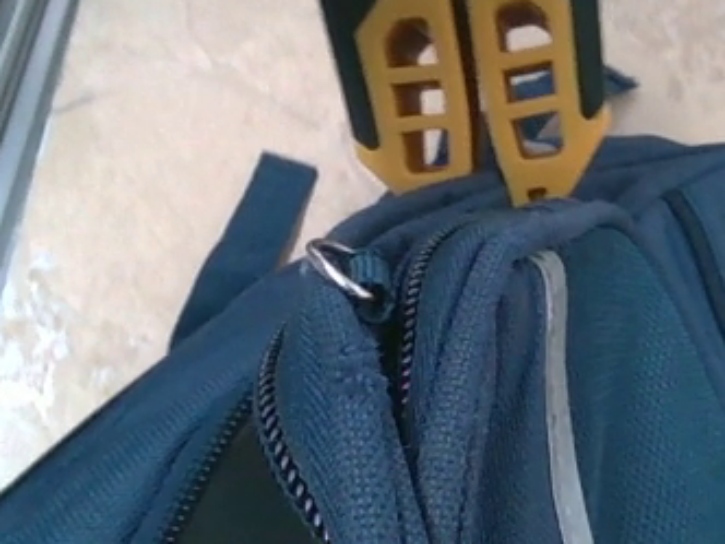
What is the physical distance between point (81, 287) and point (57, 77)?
11.2 centimetres

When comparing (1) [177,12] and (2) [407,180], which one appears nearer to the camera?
(2) [407,180]

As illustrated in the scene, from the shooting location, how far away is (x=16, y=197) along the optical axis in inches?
13.73

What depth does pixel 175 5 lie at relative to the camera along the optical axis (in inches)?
16.77

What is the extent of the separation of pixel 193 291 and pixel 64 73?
13.1cm

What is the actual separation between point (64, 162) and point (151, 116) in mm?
43

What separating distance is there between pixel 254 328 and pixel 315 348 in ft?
0.29

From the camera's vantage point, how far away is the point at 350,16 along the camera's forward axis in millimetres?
180

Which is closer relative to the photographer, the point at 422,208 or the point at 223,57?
the point at 422,208

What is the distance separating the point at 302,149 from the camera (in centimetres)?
38.4

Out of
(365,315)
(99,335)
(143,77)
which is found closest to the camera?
(365,315)

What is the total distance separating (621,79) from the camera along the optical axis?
0.44m

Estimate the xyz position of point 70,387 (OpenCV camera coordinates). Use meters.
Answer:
(-0.101, 0.041, 0.304)

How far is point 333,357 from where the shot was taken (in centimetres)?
9.4

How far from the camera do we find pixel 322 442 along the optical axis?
0.09m

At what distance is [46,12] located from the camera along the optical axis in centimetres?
41.1

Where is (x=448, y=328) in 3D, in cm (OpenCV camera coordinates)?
(1.1, 0.7, 10.4)
